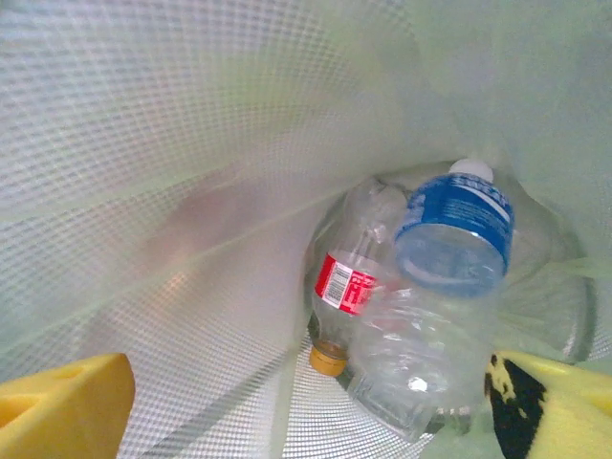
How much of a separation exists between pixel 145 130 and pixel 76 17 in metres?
0.040

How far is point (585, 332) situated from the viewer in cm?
27.1

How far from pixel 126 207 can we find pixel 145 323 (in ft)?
0.209

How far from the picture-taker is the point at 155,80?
105 mm

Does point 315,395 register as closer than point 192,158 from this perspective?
No

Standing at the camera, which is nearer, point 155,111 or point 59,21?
point 59,21

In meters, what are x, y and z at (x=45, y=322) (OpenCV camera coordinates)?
(-0.088, 0.032, 0.128)

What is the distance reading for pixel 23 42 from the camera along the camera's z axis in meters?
0.078

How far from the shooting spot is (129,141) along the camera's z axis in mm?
117

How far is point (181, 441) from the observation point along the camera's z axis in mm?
184

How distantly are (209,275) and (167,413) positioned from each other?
0.071m

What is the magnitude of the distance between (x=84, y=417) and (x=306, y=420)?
21.4cm

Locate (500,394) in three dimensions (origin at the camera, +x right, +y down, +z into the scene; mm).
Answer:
(46, 38, 87)

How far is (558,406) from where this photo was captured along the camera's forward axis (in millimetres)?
67

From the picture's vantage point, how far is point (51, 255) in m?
0.122

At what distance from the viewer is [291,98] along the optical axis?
14.0cm

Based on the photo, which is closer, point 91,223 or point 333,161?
point 91,223
